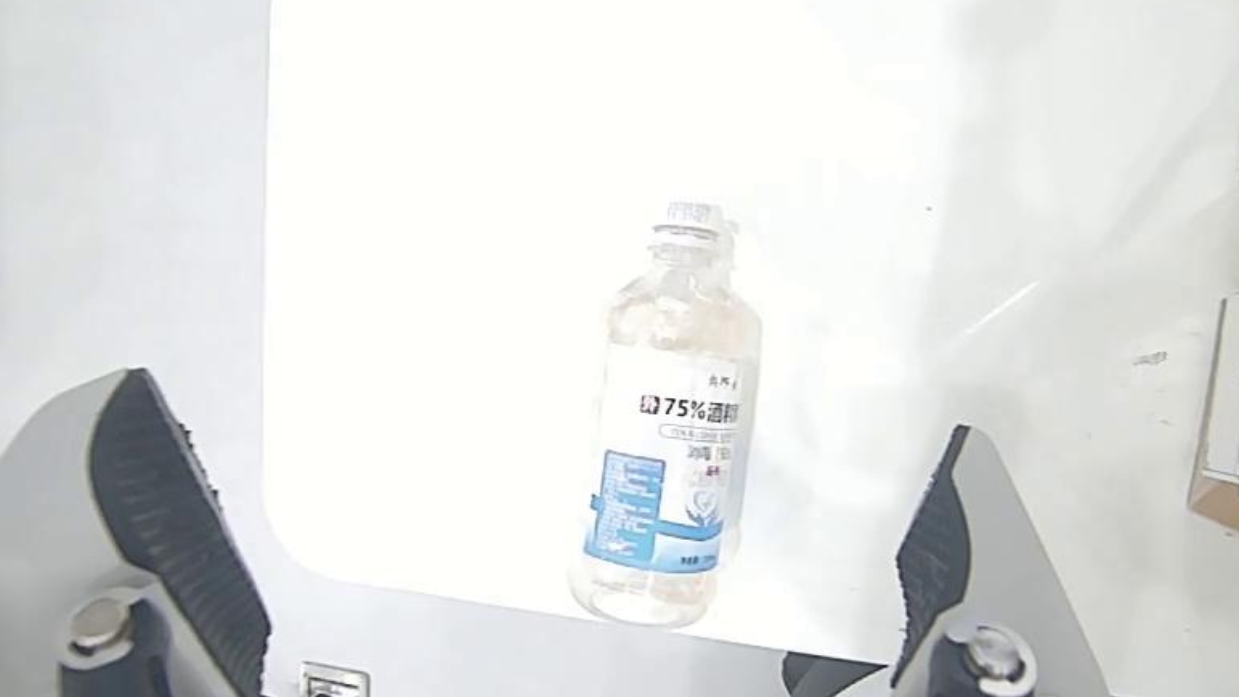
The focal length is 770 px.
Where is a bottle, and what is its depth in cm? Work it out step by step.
Location: (679, 333)
Edge pixels: (599, 403), (750, 425)
Apparent size = sqrt((750 - 599)**2 + (425 - 403)**2) = 153 px
Actual size ~ 5.8 cm
Depth = focal length * actual size / apparent size = 770 * 5.8 / 153 = 29.2 cm
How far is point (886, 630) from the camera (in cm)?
35.1
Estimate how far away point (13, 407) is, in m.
1.253
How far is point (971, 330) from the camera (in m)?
0.333
